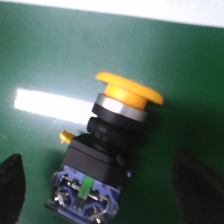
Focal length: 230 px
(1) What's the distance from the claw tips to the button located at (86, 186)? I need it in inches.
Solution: 0.5 inches
